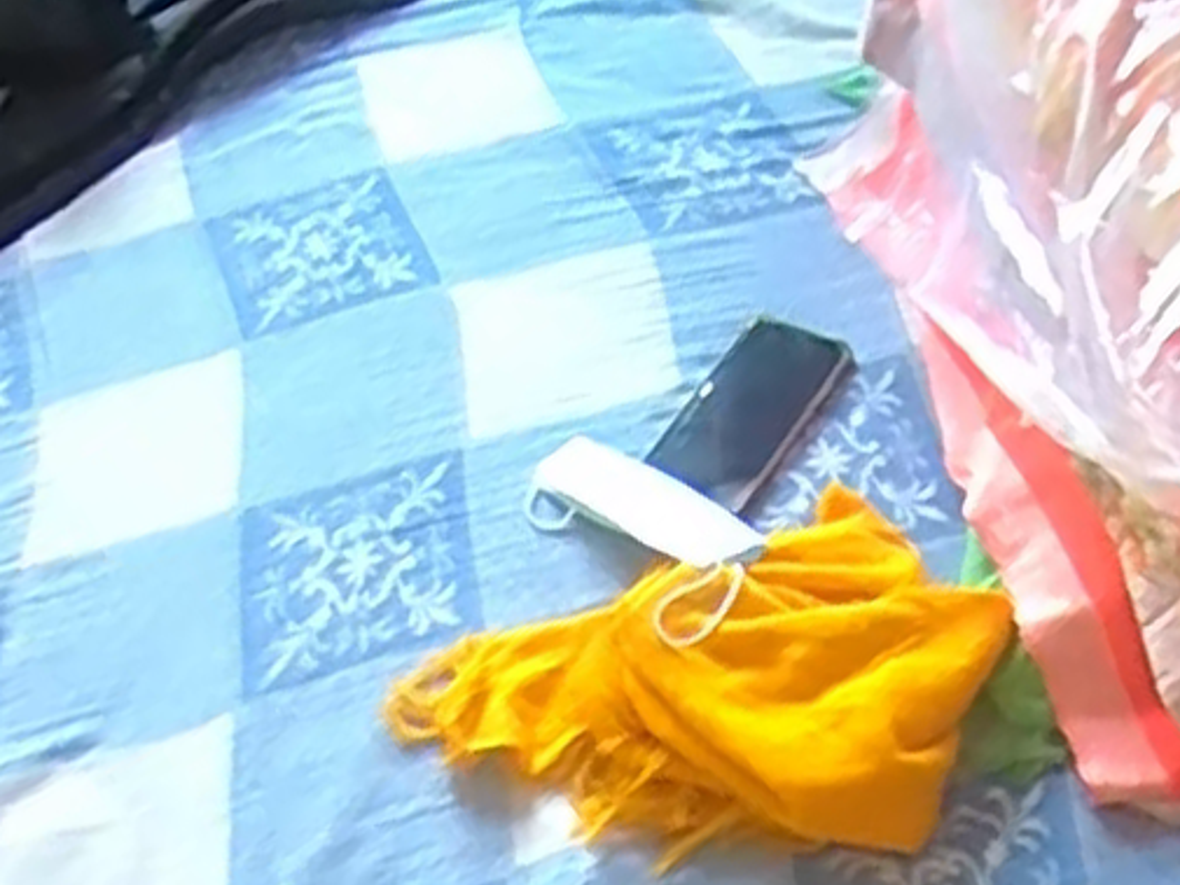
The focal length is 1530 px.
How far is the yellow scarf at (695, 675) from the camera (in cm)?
83.5
